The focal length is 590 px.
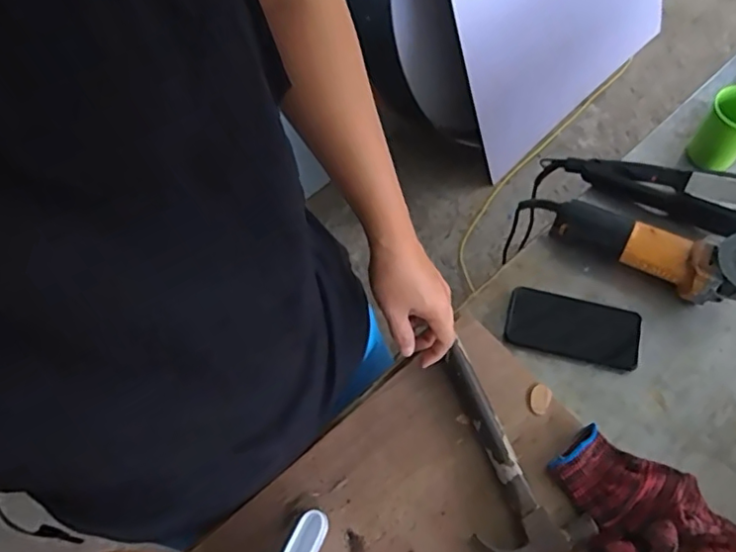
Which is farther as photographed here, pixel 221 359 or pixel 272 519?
pixel 272 519

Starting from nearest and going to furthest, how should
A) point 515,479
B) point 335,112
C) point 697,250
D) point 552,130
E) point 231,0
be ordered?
point 231,0, point 335,112, point 515,479, point 697,250, point 552,130

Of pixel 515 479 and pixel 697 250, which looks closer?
pixel 515 479

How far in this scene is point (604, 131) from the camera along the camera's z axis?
1.730 metres

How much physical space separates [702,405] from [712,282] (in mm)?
148

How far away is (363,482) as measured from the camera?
0.641 m

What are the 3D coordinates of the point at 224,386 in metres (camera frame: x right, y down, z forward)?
(-0.096, 0.076, 0.416)

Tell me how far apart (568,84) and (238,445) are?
60.48 inches

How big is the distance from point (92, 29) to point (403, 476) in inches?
20.69

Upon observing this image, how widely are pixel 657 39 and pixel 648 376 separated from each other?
1566mm

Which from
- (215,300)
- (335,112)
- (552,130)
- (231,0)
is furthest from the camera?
(552,130)

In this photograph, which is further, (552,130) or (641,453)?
(552,130)

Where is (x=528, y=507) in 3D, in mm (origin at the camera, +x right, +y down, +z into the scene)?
(168, 242, 590)

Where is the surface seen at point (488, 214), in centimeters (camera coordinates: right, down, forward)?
(34.1, -17.2, 163.3)

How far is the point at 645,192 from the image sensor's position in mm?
779

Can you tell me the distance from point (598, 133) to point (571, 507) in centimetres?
140.7

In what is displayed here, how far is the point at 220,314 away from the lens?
37.4 centimetres

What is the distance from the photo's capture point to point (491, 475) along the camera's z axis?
2.067ft

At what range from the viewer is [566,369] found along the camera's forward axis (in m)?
0.698

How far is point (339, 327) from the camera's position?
1.971 ft

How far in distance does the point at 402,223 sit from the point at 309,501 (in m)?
0.311

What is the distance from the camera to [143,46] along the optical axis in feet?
0.837

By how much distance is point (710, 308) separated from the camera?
0.719 metres
